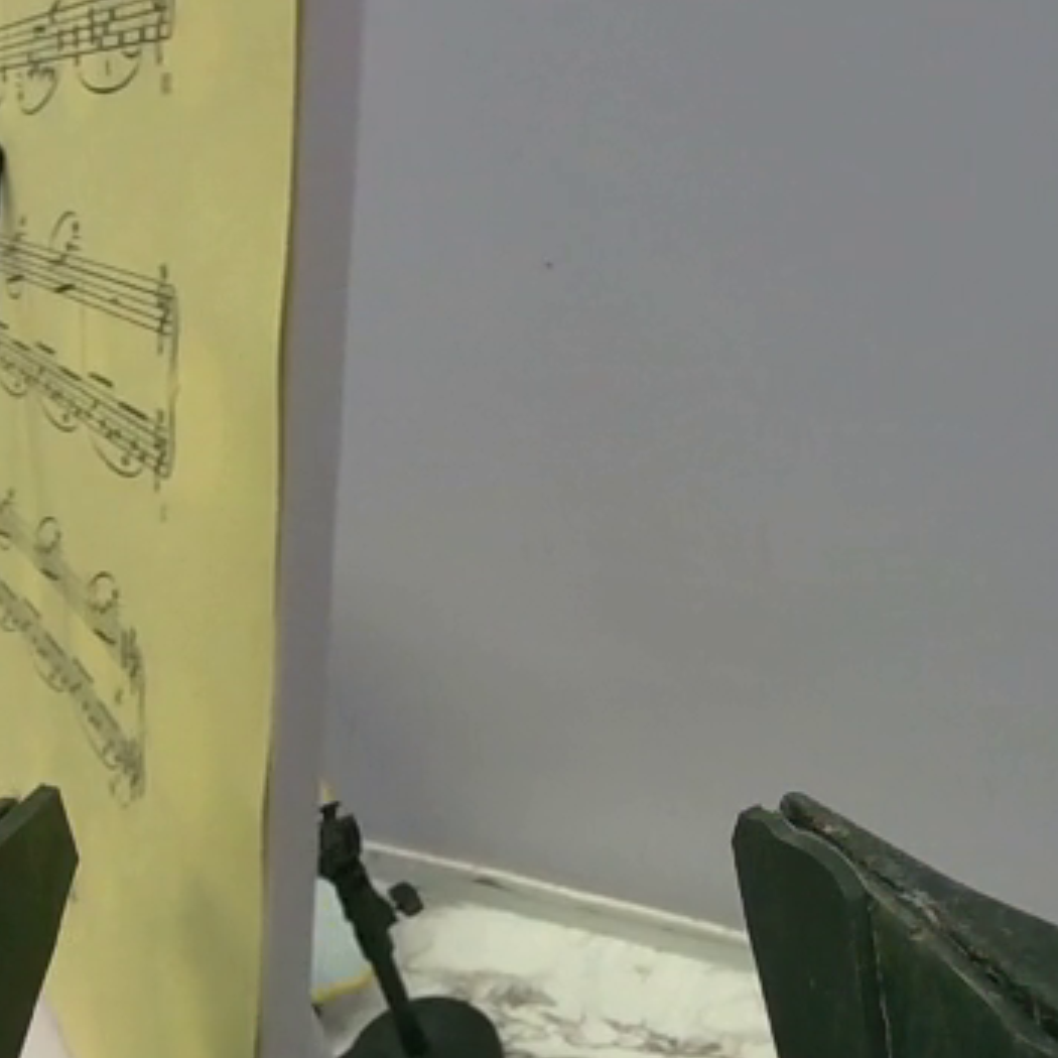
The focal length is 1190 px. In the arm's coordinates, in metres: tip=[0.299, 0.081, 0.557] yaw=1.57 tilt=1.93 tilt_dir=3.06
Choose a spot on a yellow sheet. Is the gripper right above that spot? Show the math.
Yellow sheet: at (104, 506)
Where the gripper would land: (407, 819)
Error right in the image ≈ -0.037 m
Error up in the image ≈ 0.038 m
Image right, in the arm's axes = (cos(yaw), sin(yaw)) = (cos(1.57), sin(1.57)) = (0.001, 1.000)
Image up, in the arm's axes = (-sin(yaw), cos(yaw)) = (-1.000, 0.001)
Move = error right × image right + error up × image up = -0.037 × (0.001, 1.000) + 0.038 × (-1.000, 0.001) = (-0.038, -0.037) m
Target = tip + move = (0.299, 0.081) + (-0.038, -0.037) = (0.261, 0.044) m
Distance to move = √((-0.038)² + (-0.037)²) = 0.053 m
Lined up (within 0.02 m)? 0.053 ≥ 0.02, so no
